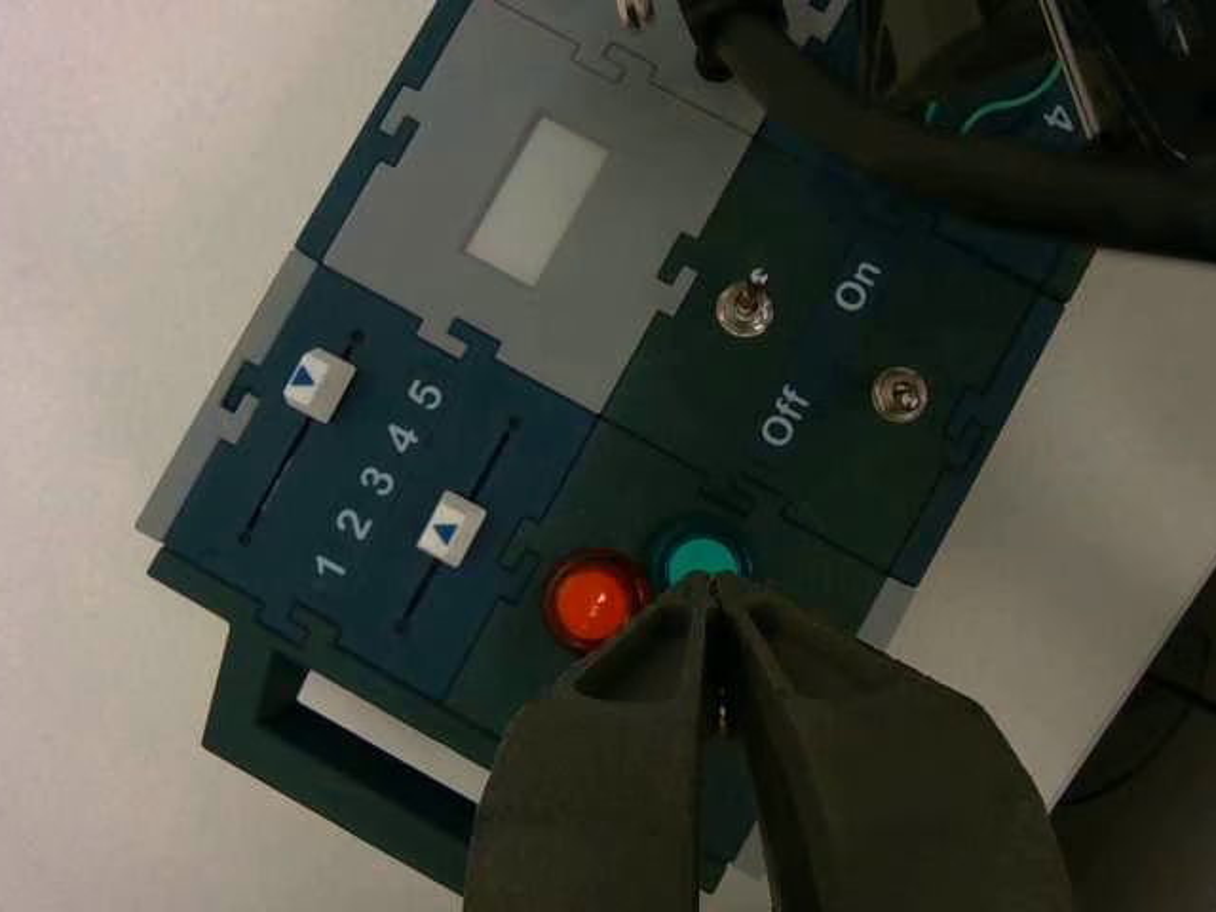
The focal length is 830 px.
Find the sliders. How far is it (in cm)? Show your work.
Location: (449, 532)
Opposite edges: (436, 559), (466, 498)
Apparent size = √((466 − 436)² + (559 − 498)²) = 68 px
True size ≈ 2.0 cm
Depth = focal length × true size / apparent size = 830 × 2.0 / 68 = 24.4 cm
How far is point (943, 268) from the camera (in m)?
0.253
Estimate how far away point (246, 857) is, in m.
0.337
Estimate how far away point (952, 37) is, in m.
0.162
